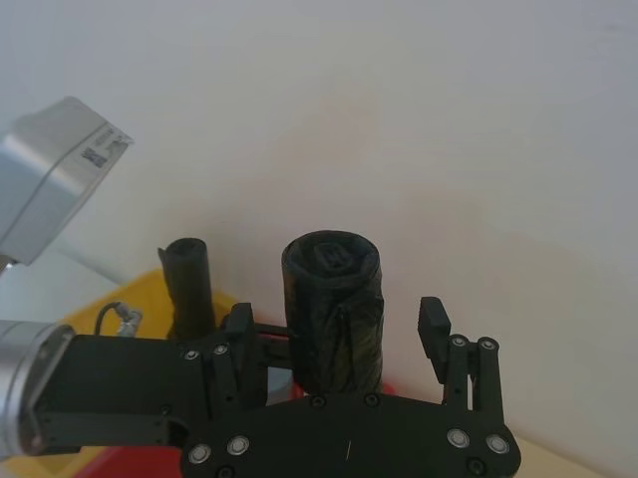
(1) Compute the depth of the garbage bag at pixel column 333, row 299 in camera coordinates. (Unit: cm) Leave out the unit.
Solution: 14
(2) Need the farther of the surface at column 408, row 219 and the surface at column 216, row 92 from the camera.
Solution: surface at column 216, row 92
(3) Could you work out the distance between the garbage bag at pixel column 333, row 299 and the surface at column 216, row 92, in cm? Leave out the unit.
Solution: 30
